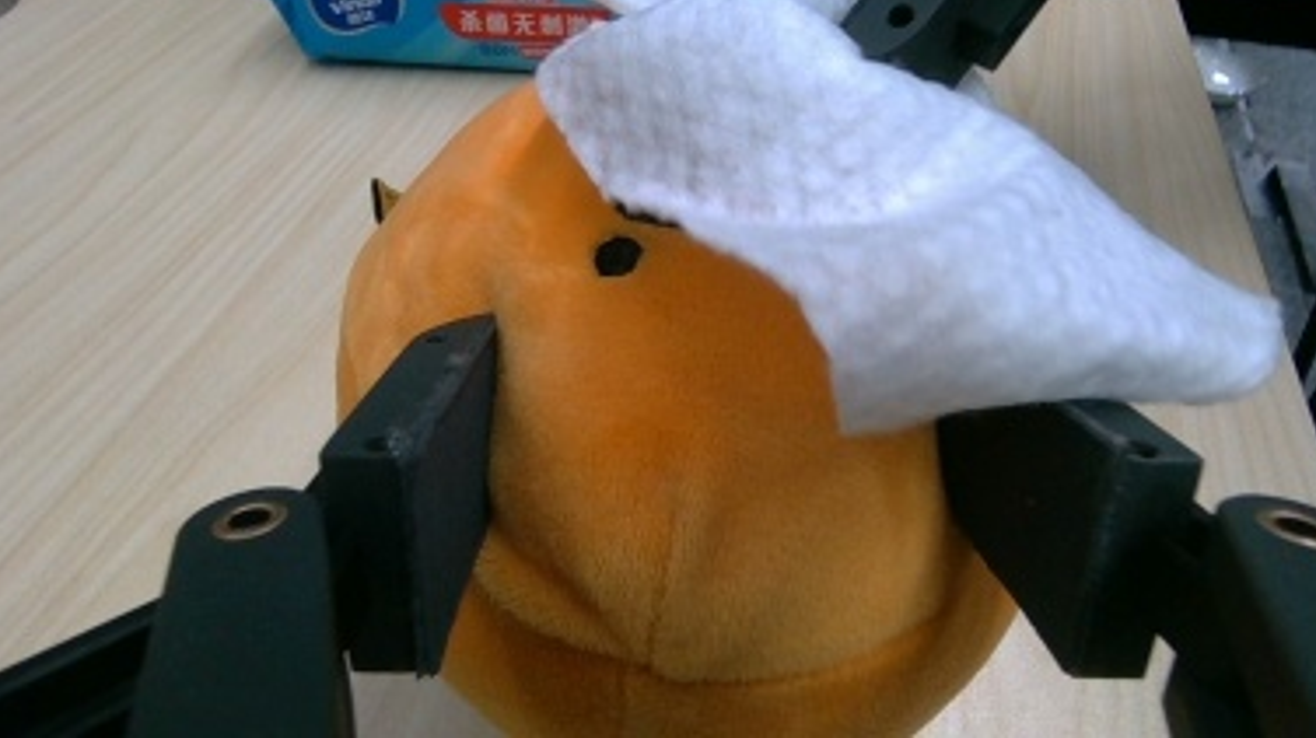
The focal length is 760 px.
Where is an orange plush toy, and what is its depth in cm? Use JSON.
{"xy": [708, 218], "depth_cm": 8.4}
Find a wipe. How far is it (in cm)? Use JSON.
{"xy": [988, 292], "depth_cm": 7.4}
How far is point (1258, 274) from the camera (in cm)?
22.4
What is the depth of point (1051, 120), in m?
0.274
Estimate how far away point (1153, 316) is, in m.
0.080
